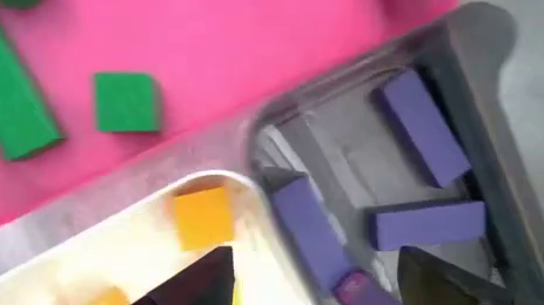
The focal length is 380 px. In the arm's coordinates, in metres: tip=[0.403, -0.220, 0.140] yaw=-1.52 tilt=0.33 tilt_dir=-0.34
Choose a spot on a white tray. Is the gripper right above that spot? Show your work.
White tray: pixel (58, 295)
Spot straight below the gripper: (280, 229)
Gap right in the picture ≈ -0.124 m
Gap up in the picture ≈ -0.045 m
Picture right, in the arm's axes = (cos(yaw), sin(yaw)) = (cos(-1.52), sin(-1.52)) = (0.051, -0.999)
Picture up, in the arm's axes = (-sin(yaw), cos(yaw)) = (0.999, 0.051)
Move = gap right × picture right + gap up × picture up = -0.124 × (0.051, -0.999) + (-0.045) × (0.999, 0.051) = (-0.051, 0.122) m
New position = tip + move = (0.403, -0.220) + (-0.051, 0.122) = (0.352, -0.098) m
Distance to move = √((-0.051)² + 0.122²) = 0.132 m
Lined up (within 0.02 m)? 0.132 ≥ 0.02, so no
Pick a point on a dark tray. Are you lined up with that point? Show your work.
Dark tray: pixel (494, 223)
Spot straight below the gripper: (280, 229)
Gap right in the picture ≈ 0.150 m
Gap up in the picture ≈ -0.005 m
Picture right, in the arm's axes = (cos(yaw), sin(yaw)) = (cos(-1.52), sin(-1.52)) = (0.051, -0.999)
Picture up, in the arm's axes = (-sin(yaw), cos(yaw)) = (0.999, 0.051)
Move = gap right × picture right + gap up × picture up = 0.150 × (0.051, -0.999) + (-0.005) × (0.999, 0.051) = (0.003, -0.150) m
New position = tip + move = (0.403, -0.220) + (0.003, -0.150) = (0.406, -0.370) m
Distance to move = √(0.003² + (-0.150)²) = 0.150 m
Lined up (within 0.02 m)? 0.150 ≥ 0.02, so no
